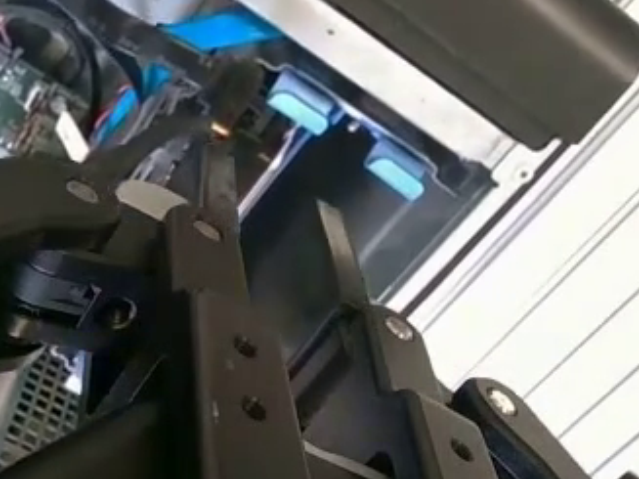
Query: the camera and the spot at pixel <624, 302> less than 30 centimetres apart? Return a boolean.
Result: False
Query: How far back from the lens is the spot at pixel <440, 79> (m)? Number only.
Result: 0.185
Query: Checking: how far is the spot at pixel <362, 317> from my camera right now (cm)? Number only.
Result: 12.4
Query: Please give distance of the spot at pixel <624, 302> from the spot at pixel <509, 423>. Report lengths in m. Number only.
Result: 0.337
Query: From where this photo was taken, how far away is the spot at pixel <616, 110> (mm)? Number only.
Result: 373
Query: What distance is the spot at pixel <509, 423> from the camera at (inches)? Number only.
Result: 4.5
